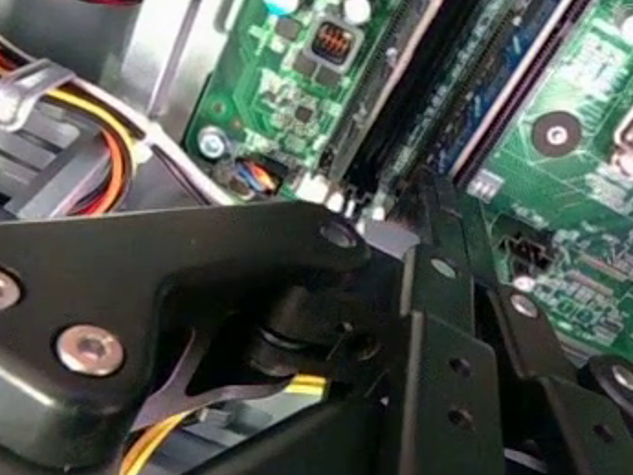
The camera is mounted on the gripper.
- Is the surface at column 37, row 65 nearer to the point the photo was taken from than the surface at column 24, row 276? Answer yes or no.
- no
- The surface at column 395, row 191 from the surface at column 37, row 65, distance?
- about 8.5cm
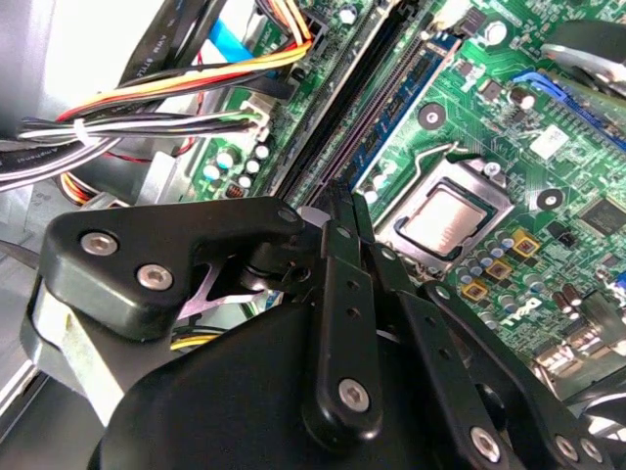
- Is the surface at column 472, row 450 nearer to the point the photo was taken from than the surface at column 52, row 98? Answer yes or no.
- yes
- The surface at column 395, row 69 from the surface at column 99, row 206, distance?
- about 14.7cm
